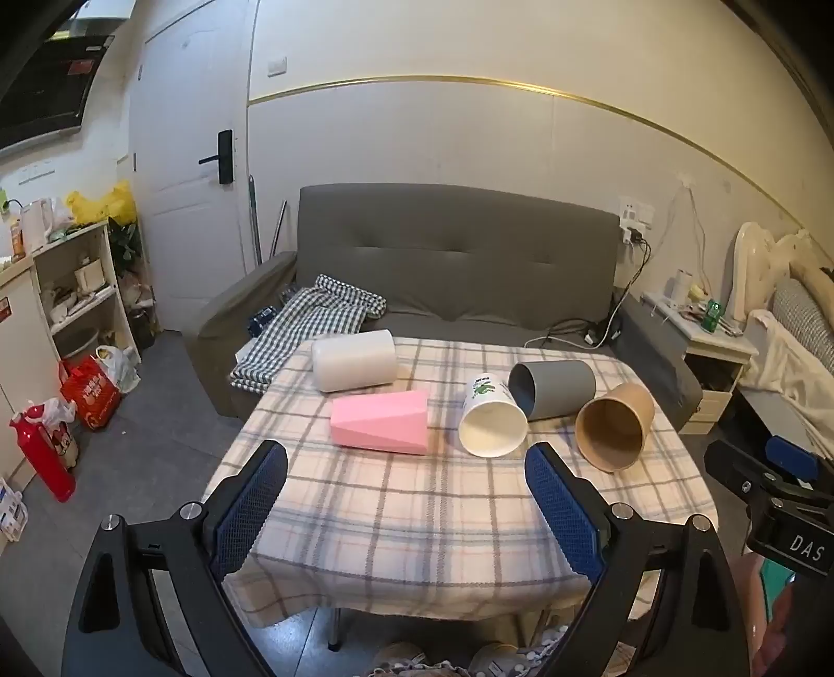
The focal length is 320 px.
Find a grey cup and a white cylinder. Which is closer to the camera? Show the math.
Grey cup: pixel (555, 388), depth ≈ 34.5 cm
White cylinder: pixel (354, 361), depth ≈ 38.9 cm
Depths: 34.5 < 38.9
Closer: grey cup
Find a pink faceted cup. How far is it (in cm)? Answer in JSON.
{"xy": [380, 422], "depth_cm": 30.4}
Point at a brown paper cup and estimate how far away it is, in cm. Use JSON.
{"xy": [615, 425], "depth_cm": 34.9}
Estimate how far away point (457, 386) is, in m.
0.44
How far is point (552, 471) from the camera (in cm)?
9.0
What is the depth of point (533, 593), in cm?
19.9
